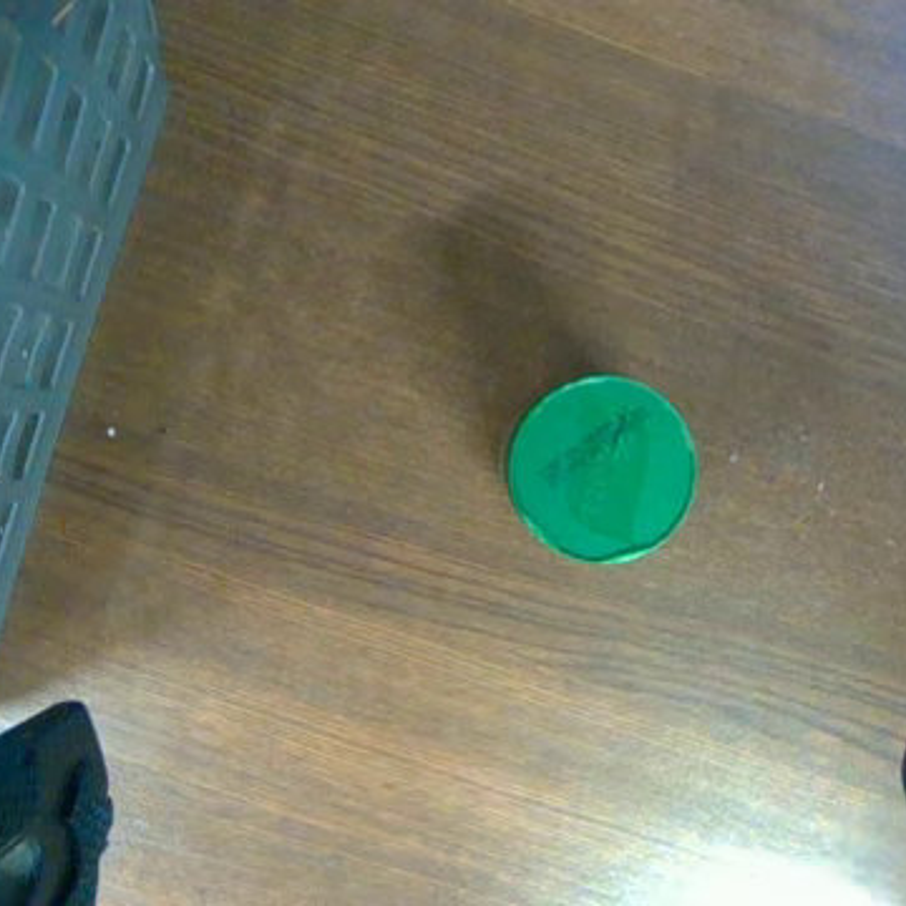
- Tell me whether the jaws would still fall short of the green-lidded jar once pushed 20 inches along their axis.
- nope
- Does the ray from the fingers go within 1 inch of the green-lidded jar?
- nope
